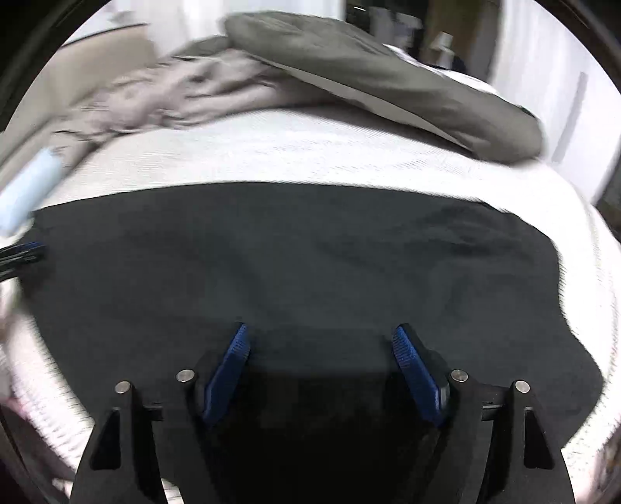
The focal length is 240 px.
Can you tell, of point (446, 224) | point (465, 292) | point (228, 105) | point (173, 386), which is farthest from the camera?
point (228, 105)

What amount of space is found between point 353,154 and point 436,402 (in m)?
0.412

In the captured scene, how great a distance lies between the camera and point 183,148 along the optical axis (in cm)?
43.1

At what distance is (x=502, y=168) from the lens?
1.359 feet

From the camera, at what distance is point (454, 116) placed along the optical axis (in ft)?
1.214

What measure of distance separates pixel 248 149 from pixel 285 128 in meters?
0.123

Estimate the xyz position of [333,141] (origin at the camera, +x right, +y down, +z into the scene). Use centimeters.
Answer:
(2.8, -24.2, 42.8)

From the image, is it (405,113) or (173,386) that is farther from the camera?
(405,113)

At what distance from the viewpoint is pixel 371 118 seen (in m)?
0.515

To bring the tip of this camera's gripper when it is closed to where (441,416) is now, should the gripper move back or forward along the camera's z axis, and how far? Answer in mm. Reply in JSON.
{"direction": "back", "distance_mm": 74}

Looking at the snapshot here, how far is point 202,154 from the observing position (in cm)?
40.5

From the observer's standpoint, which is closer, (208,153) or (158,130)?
(208,153)

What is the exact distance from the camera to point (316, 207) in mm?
260

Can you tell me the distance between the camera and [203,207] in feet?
0.861

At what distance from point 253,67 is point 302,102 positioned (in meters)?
0.188

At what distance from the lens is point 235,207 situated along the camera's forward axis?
262mm

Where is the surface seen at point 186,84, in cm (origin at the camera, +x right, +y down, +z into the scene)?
(-40.1, -53.9, 47.9)

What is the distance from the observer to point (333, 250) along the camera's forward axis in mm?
217

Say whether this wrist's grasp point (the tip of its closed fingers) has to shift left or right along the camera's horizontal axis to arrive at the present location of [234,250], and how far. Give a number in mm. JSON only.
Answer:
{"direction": "left", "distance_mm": 82}

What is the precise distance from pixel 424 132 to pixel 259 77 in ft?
1.542

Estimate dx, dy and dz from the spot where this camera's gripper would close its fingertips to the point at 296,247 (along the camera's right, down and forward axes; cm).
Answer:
(-2.3, -5.2, 9.1)

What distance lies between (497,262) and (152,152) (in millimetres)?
694

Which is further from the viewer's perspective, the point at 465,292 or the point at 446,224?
the point at 446,224

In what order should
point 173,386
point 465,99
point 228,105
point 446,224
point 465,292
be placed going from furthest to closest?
point 228,105
point 465,99
point 446,224
point 465,292
point 173,386

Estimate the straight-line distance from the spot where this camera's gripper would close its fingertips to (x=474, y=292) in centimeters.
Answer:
13.6

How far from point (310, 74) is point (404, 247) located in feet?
1.677

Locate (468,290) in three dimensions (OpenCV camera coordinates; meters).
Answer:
(0.125, 0.022, 0.172)
